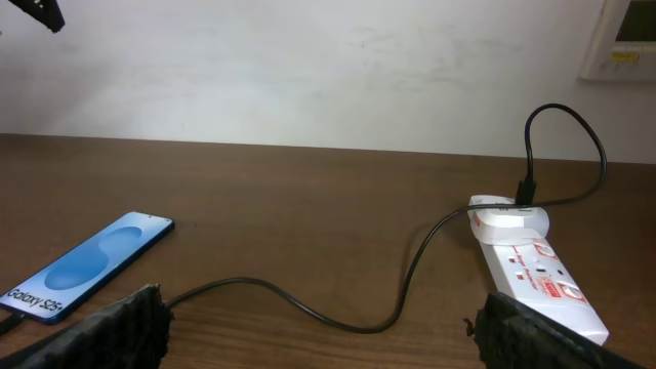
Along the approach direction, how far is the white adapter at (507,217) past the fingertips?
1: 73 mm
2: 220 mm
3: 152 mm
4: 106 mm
2
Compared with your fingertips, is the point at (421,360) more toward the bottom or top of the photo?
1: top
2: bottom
2
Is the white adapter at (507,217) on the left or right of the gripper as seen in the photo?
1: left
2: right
2
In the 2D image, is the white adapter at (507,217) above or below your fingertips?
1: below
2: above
2
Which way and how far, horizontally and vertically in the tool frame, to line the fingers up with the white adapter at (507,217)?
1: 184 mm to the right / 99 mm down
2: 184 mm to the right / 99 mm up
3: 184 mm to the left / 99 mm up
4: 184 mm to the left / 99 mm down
1
